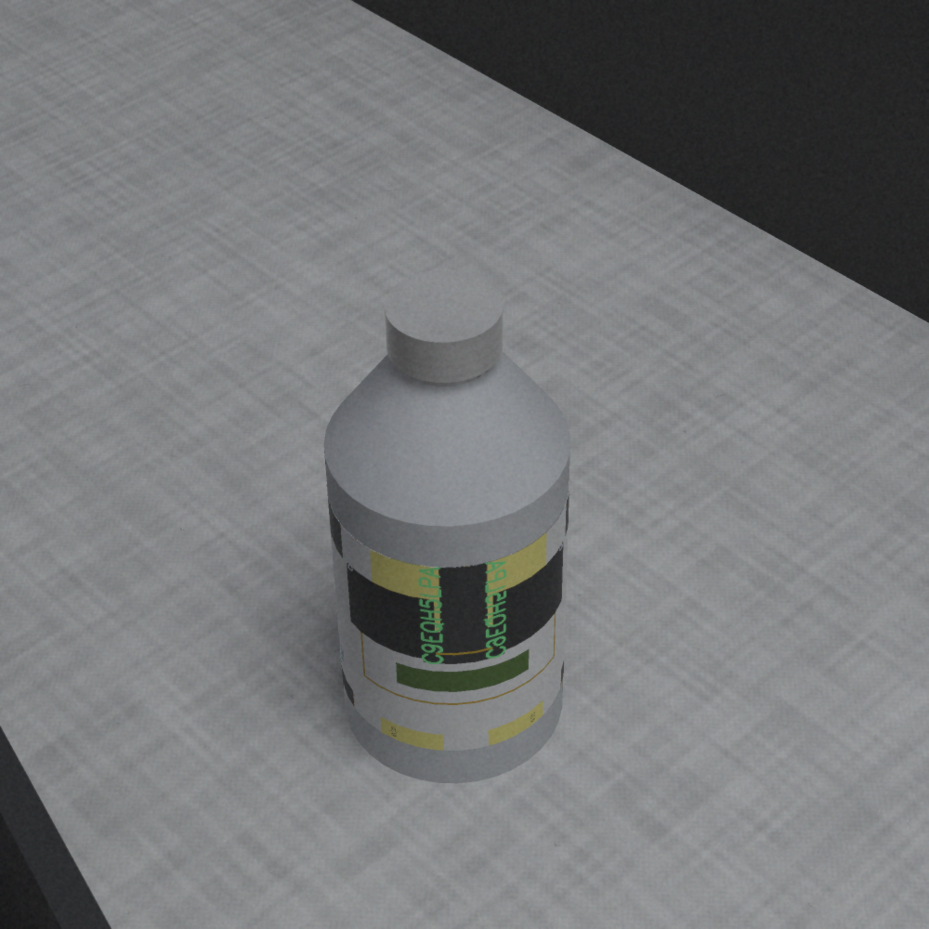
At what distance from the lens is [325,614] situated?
63.2 cm

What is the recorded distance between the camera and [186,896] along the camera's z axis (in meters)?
0.553

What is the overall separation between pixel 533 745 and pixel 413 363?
14.1 cm

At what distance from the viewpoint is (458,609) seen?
1.746 feet

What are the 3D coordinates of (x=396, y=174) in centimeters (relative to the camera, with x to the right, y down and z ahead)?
(-2.8, -11.8, 81.2)

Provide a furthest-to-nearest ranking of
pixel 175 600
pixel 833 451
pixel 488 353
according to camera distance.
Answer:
pixel 833 451
pixel 175 600
pixel 488 353

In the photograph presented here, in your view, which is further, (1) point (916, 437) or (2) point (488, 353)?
(1) point (916, 437)

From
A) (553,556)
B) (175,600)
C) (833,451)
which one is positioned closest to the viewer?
(553,556)

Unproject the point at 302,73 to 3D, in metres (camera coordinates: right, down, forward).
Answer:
(-0.071, -0.170, 0.870)

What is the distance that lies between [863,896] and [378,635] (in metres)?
0.152

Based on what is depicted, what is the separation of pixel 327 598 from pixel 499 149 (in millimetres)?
262

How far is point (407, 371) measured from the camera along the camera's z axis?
0.504 metres

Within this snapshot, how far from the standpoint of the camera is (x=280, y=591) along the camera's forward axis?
640 mm

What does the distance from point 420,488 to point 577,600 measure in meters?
0.138

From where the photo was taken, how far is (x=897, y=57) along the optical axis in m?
0.687

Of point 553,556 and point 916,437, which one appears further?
point 916,437

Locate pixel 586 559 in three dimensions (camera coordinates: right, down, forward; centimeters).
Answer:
(4.0, 3.1, 64.8)

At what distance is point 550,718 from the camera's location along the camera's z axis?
23.13 inches

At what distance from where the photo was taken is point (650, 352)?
0.726m

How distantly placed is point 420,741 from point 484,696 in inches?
1.05

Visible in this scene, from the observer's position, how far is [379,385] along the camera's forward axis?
517 millimetres

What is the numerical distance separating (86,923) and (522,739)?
0.650 ft

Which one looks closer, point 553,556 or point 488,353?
point 488,353
